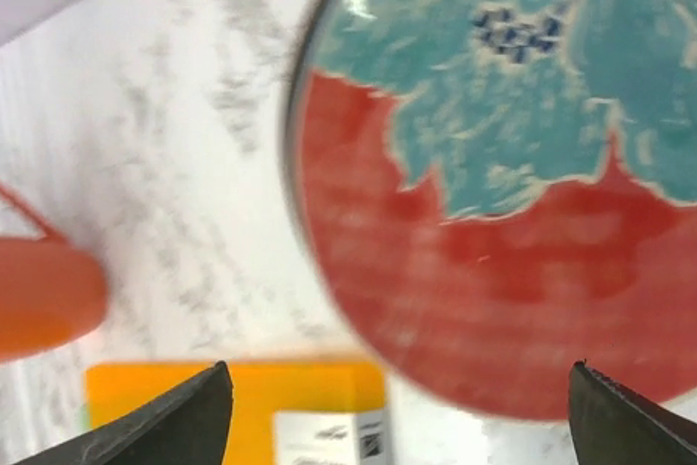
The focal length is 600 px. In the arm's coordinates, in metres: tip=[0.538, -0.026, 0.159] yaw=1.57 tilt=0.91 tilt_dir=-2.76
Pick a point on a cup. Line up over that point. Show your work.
Cup: at (5, 298)
Spot straight below the gripper: (507, 341)
Error right in the picture ≈ -0.281 m
Error up in the picture ≈ 0.016 m
Picture right, in the arm's axes = (cos(yaw), sin(yaw)) = (cos(1.57), sin(1.57)) = (0.001, 1.000)
Picture up, in the arm's axes = (-sin(yaw), cos(yaw)) = (-1.000, 0.001)
Move = error right × picture right + error up × picture up = -0.281 × (0.001, 1.000) + 0.016 × (-1.000, 0.001) = (-0.016, -0.281) m
New position = tip + move = (0.538, -0.026) + (-0.016, -0.281) = (0.522, -0.307) m
Length of the move = √((-0.016)² + (-0.281)²) = 0.281 m
Lined up already (within 0.02 m)? 0.281 ≥ 0.02, so no
